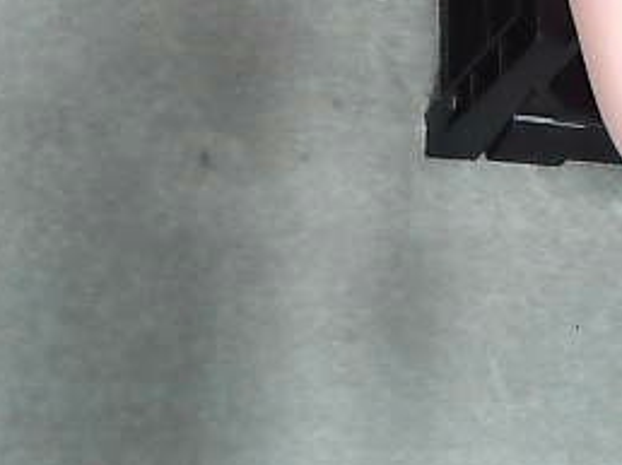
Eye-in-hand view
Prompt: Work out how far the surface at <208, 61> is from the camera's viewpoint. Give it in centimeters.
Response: 32

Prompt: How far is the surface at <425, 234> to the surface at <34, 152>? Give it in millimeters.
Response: 109

